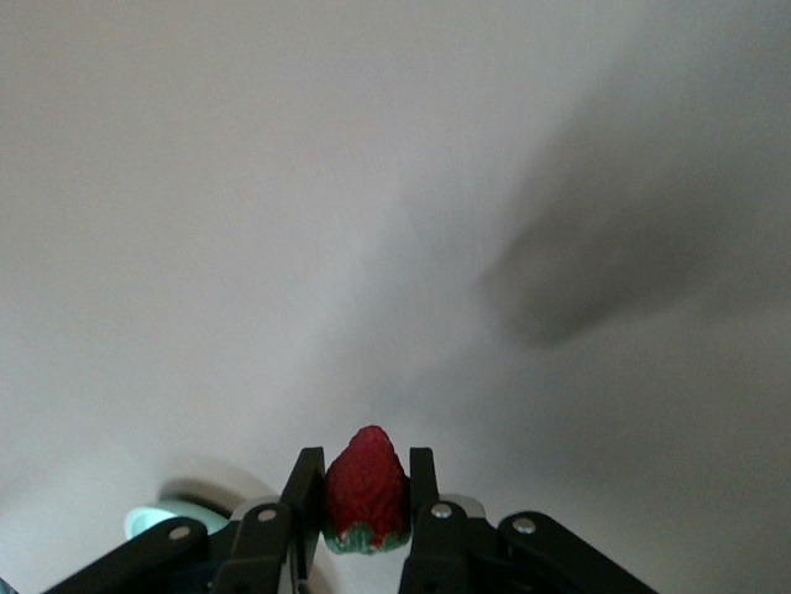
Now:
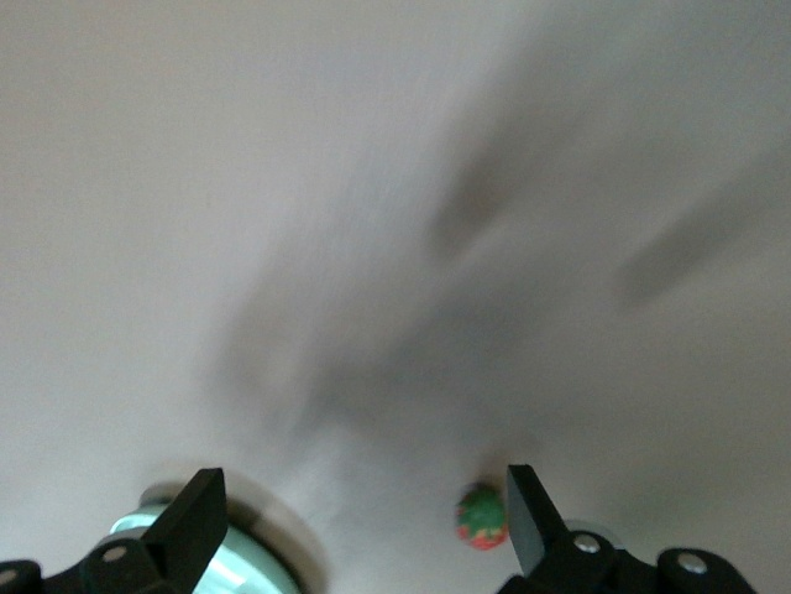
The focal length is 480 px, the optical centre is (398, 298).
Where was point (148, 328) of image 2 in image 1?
[180, 319]
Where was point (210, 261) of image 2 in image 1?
[244, 255]
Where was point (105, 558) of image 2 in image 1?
on the gripper
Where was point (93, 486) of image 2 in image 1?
[116, 475]
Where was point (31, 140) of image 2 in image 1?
[86, 126]
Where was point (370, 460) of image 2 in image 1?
hidden
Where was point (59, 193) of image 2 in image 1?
[107, 179]
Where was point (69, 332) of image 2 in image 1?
[106, 318]
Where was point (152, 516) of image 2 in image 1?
[168, 511]
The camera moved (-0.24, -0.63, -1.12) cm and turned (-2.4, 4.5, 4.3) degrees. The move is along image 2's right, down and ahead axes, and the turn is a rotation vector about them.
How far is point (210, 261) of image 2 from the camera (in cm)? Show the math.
In image 1: (244, 255)
Lens distortion: small
Without the rotation = (244, 255) rotated by (2.4, -4.5, -4.3) degrees = (197, 247)
Shift in y = 247 - 261 = -14 px
Pixels from centre = 247 - 298 = -51 px
Depth = (focal length * move down - pixels from centre * move ahead) / shift = (480 * (-0.63) - (-51) * (-1.12)) / (-14) = (-302.4 - 57.12) / (-14) = -359.52 / (-14) = 25.7 cm
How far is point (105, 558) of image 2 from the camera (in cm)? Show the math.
In image 1: it moves with the camera, so can't triangulate
Depth ≈ 10.1 cm
